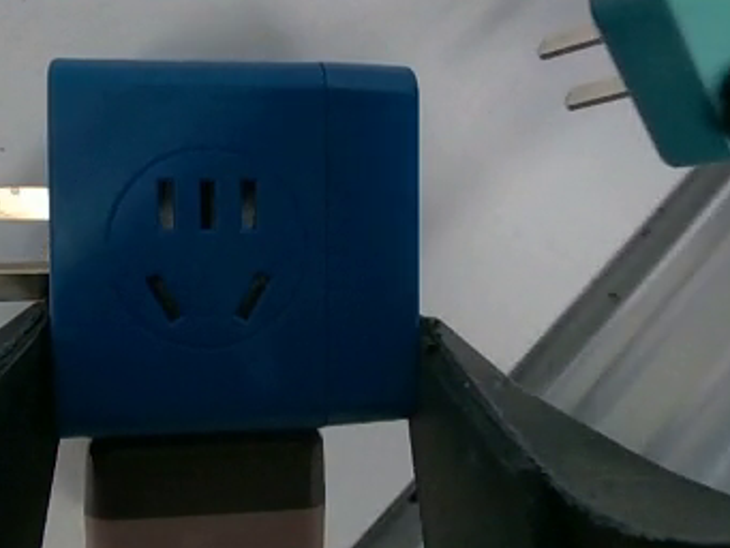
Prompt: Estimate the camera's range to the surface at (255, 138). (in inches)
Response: 5.1 in

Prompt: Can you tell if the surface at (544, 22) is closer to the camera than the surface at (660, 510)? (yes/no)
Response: no

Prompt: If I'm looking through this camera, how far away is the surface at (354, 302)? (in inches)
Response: 5.3 in

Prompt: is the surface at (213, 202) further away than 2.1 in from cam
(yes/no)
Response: yes

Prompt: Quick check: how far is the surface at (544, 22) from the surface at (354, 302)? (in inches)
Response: 5.4 in

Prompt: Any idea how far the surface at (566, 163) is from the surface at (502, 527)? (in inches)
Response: 6.7 in

